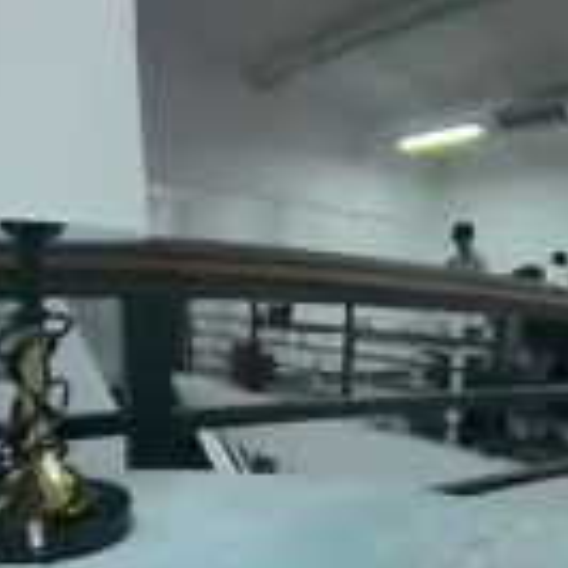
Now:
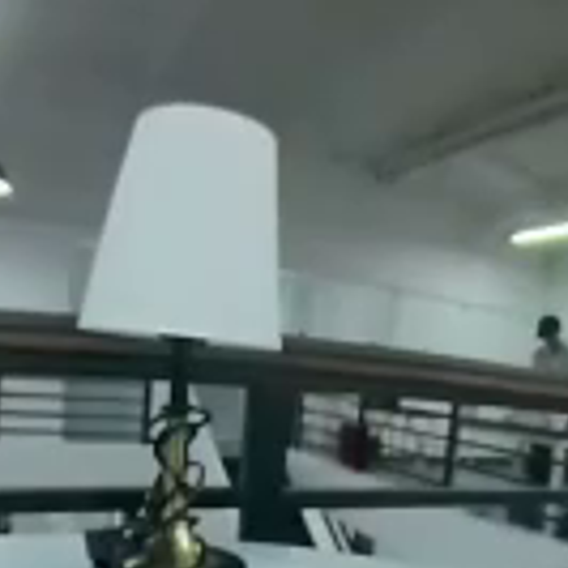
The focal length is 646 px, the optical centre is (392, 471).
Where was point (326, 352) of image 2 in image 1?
[205, 253]
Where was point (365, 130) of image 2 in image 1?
[243, 35]
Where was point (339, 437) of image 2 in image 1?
[231, 359]
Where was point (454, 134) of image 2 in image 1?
[338, 36]
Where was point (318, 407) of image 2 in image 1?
[206, 325]
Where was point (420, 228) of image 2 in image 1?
[303, 137]
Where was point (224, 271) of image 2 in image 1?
[78, 142]
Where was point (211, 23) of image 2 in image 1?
out of view
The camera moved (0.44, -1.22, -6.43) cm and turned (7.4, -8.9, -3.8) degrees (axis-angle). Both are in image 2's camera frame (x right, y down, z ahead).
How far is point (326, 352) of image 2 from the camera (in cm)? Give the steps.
Match in image 1: (205, 253)
Lens distortion: too large to triangulate
Depth ≈ 90.4 cm
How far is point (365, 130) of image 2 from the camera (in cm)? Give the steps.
Match in image 1: (243, 35)
Lens distortion: too large to triangulate
Depth ≈ 480.7 cm
